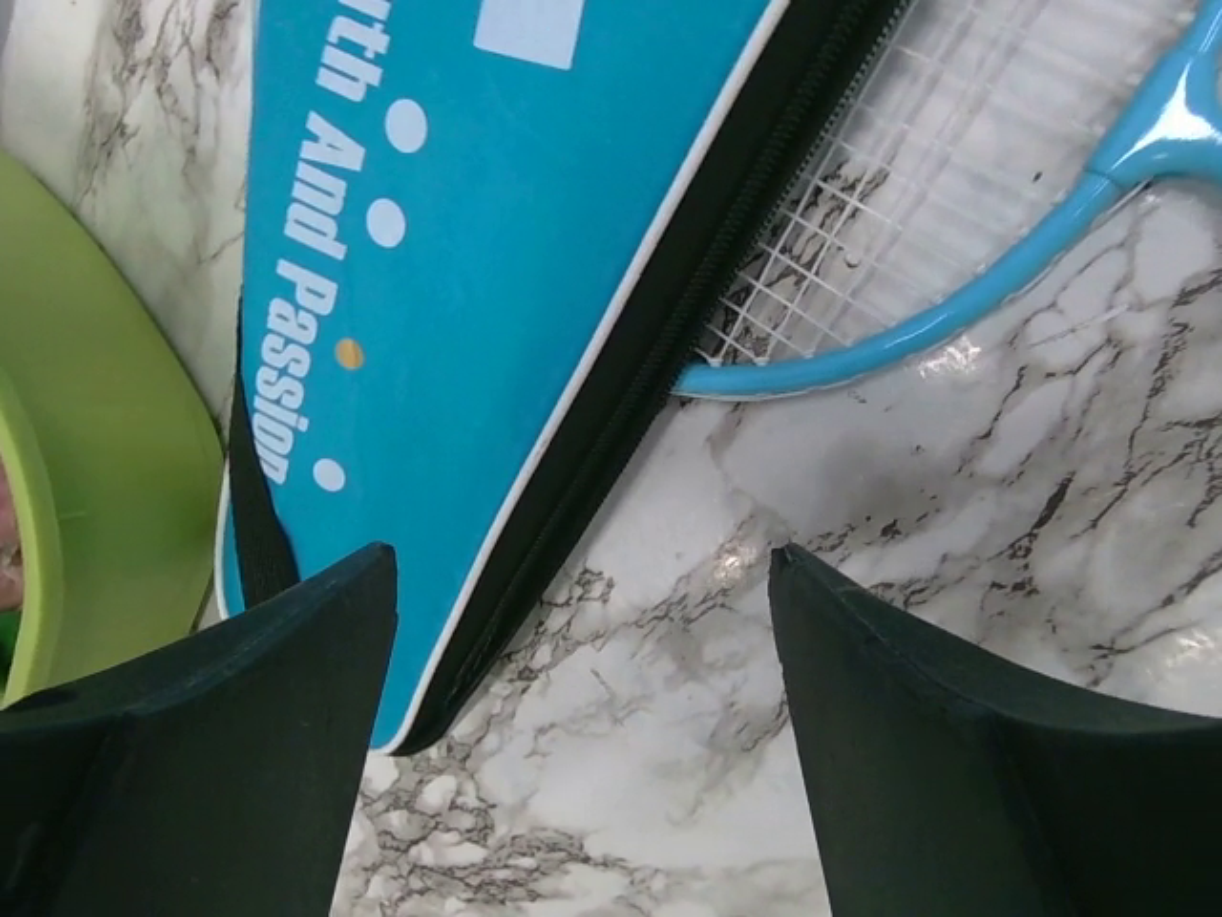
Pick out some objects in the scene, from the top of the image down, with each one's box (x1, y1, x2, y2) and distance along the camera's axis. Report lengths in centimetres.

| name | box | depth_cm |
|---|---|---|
| blue racket bag | [218, 0, 897, 753] | 17.6 |
| blue badminton racket | [676, 0, 1222, 399] | 14.5 |
| green bowl | [0, 155, 221, 705] | 23.8 |

